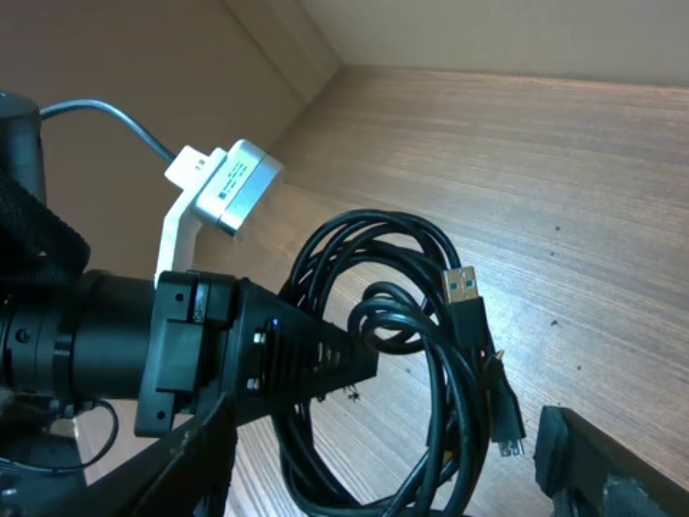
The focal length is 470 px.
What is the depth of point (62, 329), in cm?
18.5
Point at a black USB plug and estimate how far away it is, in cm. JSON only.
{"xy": [460, 280], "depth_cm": 19.2}
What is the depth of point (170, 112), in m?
0.757
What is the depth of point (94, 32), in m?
0.662
